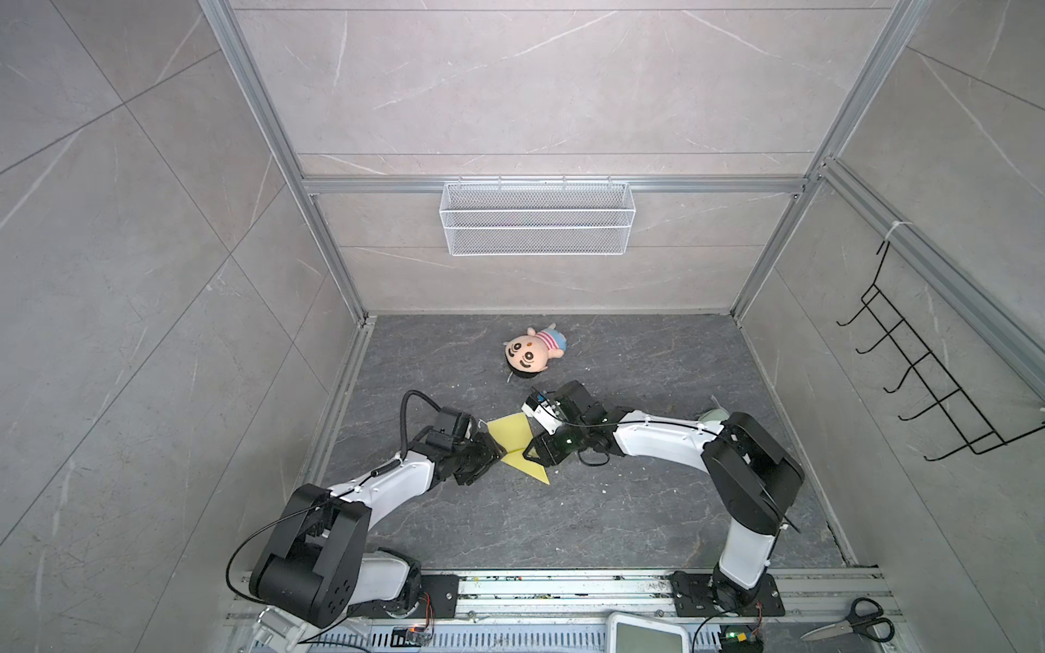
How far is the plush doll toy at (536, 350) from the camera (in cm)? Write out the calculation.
Edges: (507, 365), (564, 334)
Physical size ≈ 18.3 cm
Size in pixels = √((564 - 507)² + (365 - 334)²) = 65 px
Focal length ≈ 400 px
Depth = focal length · physical size / size in pixels = 400 · 18.3 / 65 = 112.6 cm
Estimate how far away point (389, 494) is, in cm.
53.2
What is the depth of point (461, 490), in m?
0.882
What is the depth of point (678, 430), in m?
0.573
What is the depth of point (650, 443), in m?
0.611
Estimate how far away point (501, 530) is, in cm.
83.0
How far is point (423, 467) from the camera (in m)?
0.611
